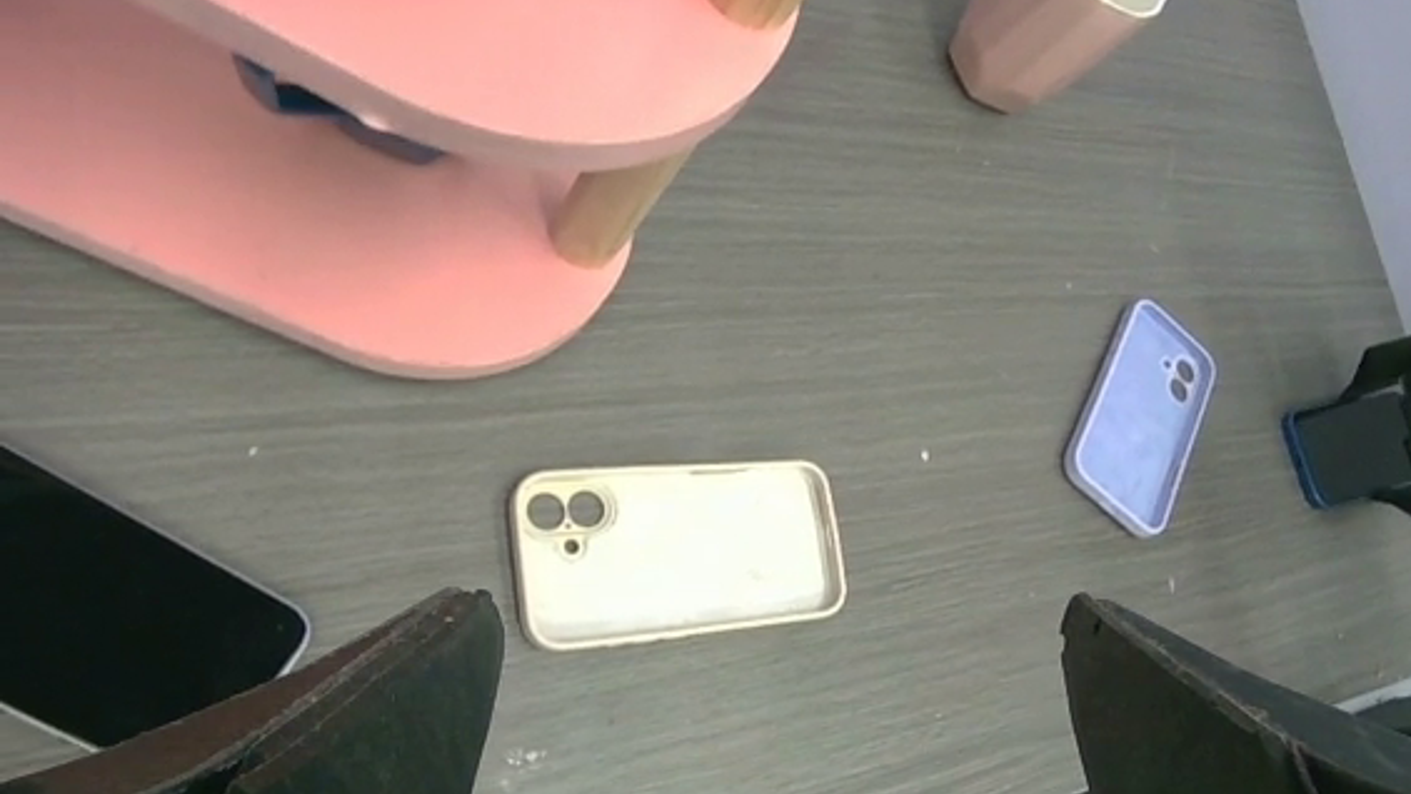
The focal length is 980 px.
Width-wise, the white-edged phone at 695,548 comes in at 7.5 cm.
Weighing the lilac case against the white-edged phone at 695,548 for camera distance, the nearer is the white-edged phone.
The 3D distance between the lilac case at 1135,435 and the white-edged phone at 695,548 comes to 30.2 cm.
